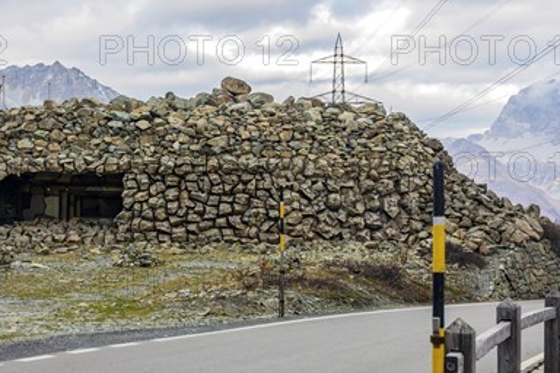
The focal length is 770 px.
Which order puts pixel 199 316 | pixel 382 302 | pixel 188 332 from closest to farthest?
pixel 188 332 < pixel 199 316 < pixel 382 302

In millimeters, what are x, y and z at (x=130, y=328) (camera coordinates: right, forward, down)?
(-2790, 14136, 2654)

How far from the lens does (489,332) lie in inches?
250

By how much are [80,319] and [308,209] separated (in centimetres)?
1569

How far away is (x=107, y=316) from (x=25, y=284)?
5.72m

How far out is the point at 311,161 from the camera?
102 ft

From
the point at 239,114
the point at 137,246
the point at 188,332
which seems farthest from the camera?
the point at 239,114

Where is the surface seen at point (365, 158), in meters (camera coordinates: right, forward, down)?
(3.46, 31.50, -1.15)

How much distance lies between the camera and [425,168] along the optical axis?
1248 inches

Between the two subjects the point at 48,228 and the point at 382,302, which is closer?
the point at 382,302

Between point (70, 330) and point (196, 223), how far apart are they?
16.1m

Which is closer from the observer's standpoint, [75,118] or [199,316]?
[199,316]

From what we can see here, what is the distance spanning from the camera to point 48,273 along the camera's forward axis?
22640mm

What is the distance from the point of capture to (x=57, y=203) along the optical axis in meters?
31.5

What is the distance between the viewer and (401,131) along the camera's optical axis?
33.4m

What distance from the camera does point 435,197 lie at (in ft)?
17.8

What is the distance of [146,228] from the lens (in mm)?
29420

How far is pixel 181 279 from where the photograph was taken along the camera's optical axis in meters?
21.7

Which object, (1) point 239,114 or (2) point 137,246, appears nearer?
(2) point 137,246

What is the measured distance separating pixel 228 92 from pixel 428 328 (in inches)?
955

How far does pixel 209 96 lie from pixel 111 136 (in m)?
6.20

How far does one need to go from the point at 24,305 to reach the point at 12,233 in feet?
41.7

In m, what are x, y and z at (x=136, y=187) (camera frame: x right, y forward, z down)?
(-5.65, 29.94, 0.03)
